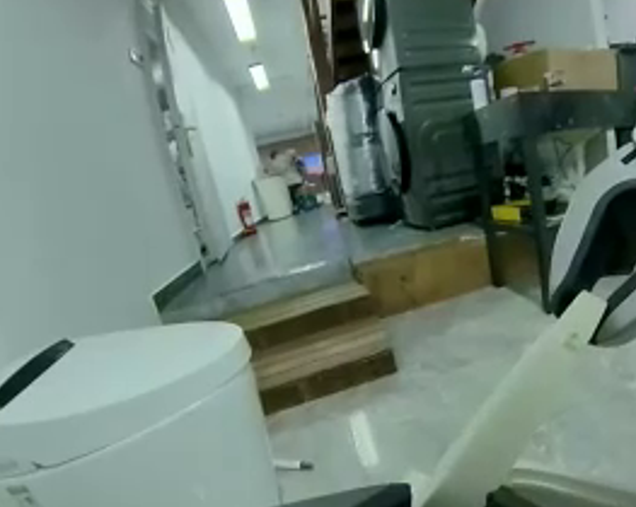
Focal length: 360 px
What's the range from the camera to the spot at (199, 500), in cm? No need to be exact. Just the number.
64
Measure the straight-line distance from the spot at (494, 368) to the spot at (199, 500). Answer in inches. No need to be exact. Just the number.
37
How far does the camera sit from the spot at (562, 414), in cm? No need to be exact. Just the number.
75
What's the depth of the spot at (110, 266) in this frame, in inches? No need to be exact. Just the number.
63
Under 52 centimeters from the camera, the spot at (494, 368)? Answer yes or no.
No
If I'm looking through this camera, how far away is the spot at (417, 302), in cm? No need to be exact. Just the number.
177
